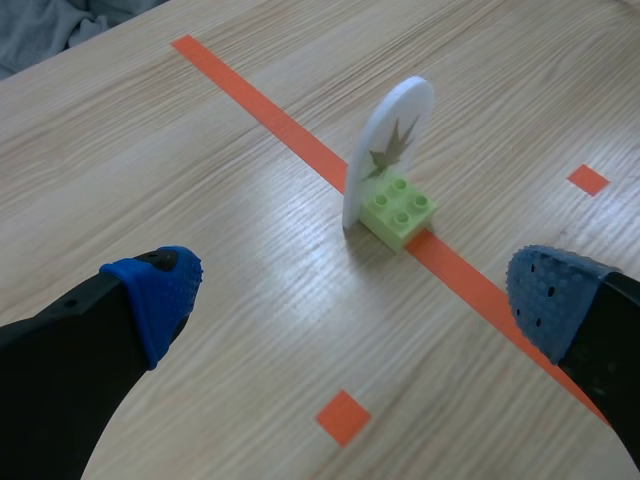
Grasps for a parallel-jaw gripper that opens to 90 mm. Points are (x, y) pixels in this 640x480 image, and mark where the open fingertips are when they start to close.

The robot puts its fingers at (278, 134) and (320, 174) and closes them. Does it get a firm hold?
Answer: No

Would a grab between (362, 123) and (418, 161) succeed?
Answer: Yes

